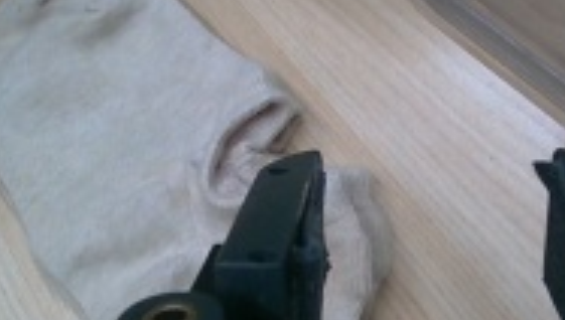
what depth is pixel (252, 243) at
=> 0.079 m from the camera.
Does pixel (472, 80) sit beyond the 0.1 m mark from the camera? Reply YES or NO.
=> YES
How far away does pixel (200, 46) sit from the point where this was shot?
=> Its depth is about 0.228 m.
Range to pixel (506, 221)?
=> Pixel (506, 221) sits about 0.172 m away.
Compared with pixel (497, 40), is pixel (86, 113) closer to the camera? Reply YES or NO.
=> NO
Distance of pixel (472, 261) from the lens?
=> Depth: 0.170 m.
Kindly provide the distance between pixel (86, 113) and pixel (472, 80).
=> Straight line: 0.128 m.
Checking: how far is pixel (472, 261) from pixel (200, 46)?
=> Looks like 0.117 m.
